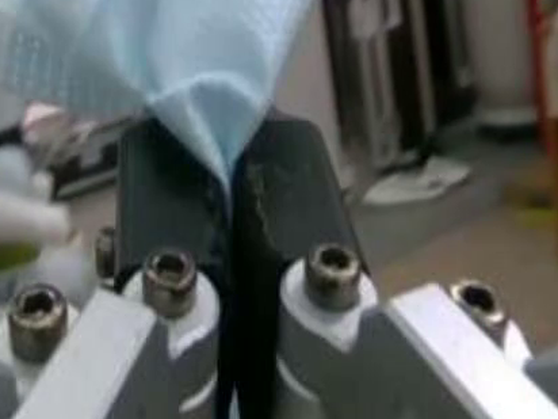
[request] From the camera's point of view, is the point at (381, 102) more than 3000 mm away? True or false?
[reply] False
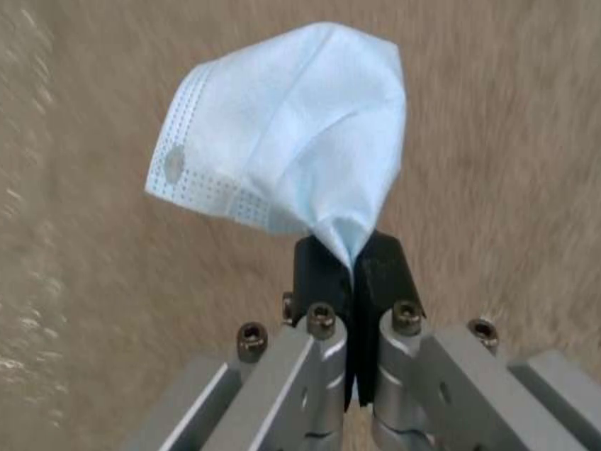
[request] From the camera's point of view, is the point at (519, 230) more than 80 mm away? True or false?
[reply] True
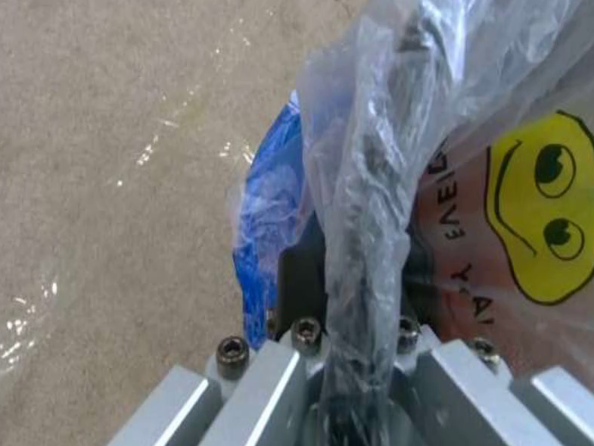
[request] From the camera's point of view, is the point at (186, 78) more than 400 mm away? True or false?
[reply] True
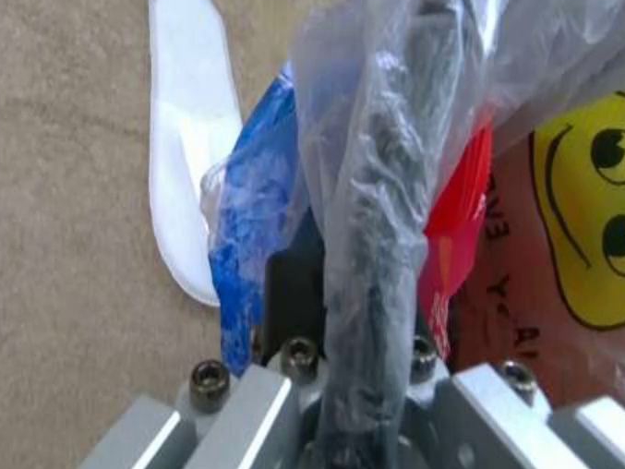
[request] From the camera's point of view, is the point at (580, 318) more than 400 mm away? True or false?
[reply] False
